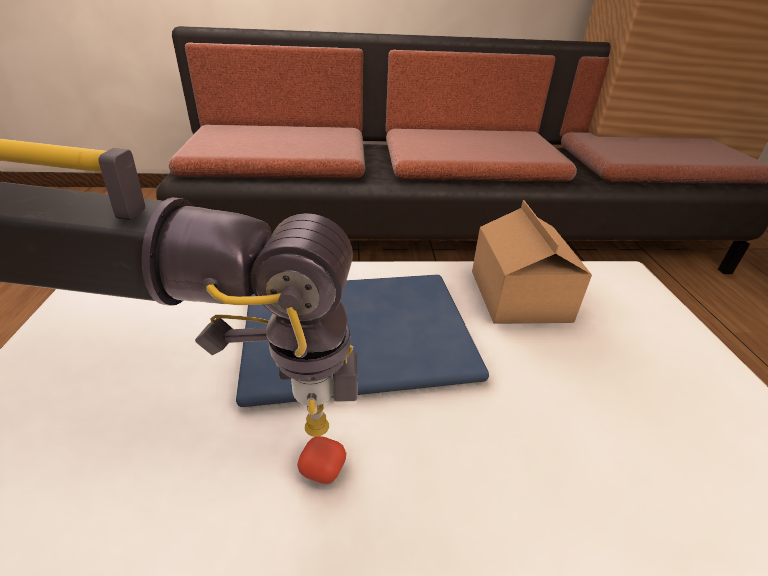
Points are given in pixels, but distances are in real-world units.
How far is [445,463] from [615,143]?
2.207 m

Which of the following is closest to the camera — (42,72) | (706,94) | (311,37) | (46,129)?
(311,37)

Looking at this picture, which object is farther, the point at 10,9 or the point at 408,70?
the point at 10,9

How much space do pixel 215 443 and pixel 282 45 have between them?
6.670 ft

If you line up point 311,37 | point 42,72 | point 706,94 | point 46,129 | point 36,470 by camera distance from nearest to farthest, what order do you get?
point 36,470
point 311,37
point 706,94
point 42,72
point 46,129

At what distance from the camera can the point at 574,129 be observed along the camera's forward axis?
2330mm

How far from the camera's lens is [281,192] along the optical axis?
1.828 meters

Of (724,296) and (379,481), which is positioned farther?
(724,296)

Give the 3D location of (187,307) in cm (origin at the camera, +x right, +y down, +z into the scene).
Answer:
(-30.5, 3.0, 68.4)

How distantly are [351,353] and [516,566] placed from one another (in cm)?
24.3

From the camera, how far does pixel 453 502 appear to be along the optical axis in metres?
0.445

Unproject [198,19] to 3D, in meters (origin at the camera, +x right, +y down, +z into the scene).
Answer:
(-0.988, -1.430, 2.350)

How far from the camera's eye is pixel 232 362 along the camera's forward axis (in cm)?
59.2

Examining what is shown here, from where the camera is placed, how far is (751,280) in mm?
2206

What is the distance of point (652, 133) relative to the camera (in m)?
2.278

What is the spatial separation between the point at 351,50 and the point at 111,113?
1546 mm

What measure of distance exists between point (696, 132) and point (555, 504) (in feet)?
8.393

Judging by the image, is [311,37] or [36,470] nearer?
[36,470]

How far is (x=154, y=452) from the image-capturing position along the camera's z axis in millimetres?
478

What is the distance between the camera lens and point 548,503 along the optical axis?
0.448m

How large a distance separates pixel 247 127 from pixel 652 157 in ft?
6.279

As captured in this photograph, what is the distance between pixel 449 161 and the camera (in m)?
1.882

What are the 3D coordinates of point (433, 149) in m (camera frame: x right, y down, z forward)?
(0.224, -0.626, 1.995)
